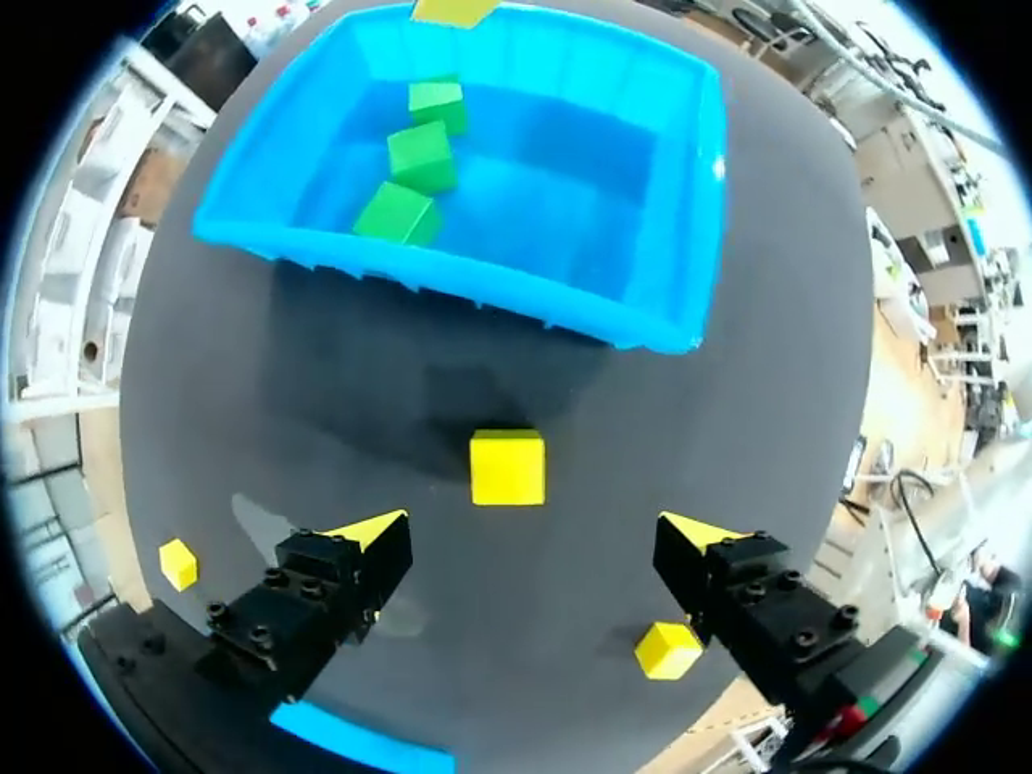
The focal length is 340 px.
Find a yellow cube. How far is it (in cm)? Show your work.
Pixel: (508, 465)
Endpoints: (470, 468), (545, 468)
Span in pixels = 545 - 470 = 75 px
Physical span: about 3.2 cm
Depth = focal length * physical span / span in pixels = 340 * 3.2 / 75 = 14.5 cm
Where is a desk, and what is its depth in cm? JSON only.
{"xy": [734, 405], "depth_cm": 18.2}
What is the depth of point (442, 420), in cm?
16.9
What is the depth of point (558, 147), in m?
0.16
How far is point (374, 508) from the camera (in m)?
0.17
